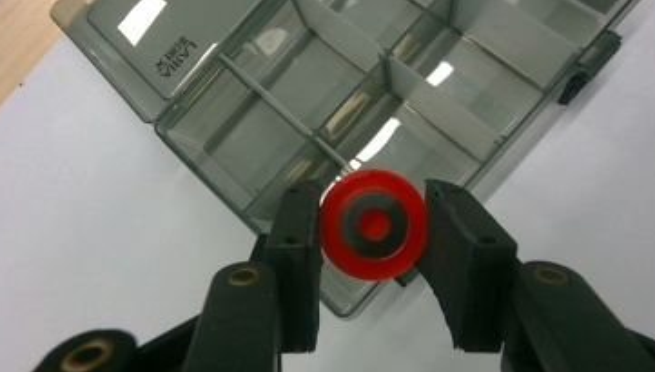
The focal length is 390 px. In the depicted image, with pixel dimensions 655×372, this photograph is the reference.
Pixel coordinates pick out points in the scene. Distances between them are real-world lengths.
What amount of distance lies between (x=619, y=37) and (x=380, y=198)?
0.146 meters

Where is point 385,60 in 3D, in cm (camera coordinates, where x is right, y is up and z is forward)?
(2.6, 5.6, 17.3)

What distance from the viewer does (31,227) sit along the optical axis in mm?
249

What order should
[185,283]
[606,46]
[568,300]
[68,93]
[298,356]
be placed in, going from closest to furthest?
[568,300]
[606,46]
[298,356]
[185,283]
[68,93]

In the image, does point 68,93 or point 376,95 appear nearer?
point 376,95

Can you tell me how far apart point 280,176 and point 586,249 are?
0.147m

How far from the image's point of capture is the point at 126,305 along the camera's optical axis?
0.228m

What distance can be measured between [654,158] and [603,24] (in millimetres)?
72

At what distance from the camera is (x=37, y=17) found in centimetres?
29.6

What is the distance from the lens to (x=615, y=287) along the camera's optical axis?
0.175m

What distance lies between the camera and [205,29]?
0.234 meters

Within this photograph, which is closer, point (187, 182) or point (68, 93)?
point (187, 182)

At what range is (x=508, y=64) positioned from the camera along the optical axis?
19.6cm

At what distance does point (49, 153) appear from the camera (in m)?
0.254

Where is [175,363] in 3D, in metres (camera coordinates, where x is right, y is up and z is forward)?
(-0.024, -0.029, 0.064)

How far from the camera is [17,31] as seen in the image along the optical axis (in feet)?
0.980

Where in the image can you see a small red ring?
(374, 227)

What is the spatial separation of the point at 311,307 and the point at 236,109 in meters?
0.176
